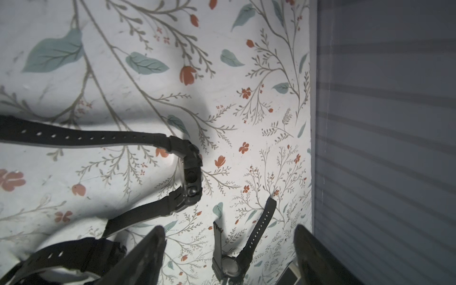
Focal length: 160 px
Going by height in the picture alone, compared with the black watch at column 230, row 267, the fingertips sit higher.
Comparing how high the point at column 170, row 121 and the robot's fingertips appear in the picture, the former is higher.
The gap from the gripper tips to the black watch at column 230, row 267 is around 0.230 metres.
